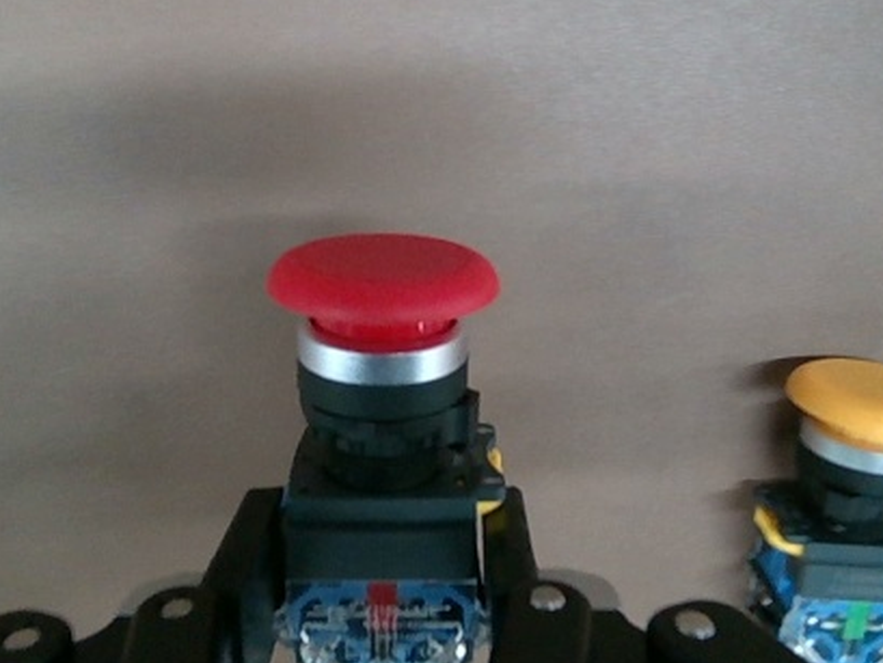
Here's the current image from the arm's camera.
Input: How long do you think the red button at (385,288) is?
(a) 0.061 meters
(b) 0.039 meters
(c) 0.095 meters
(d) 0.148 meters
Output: b
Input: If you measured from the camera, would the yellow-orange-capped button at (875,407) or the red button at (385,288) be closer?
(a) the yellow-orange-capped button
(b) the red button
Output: b
